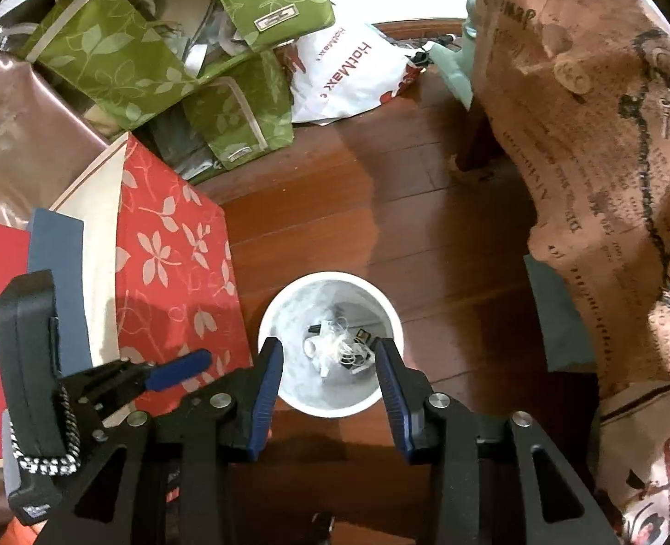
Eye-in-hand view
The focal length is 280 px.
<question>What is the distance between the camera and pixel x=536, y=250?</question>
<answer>19 cm</answer>
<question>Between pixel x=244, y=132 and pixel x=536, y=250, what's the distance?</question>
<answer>60 cm</answer>
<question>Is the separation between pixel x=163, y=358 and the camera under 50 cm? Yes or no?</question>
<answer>yes</answer>
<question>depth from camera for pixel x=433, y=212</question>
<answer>55 cm</answer>
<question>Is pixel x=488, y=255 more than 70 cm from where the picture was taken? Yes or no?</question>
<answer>no</answer>
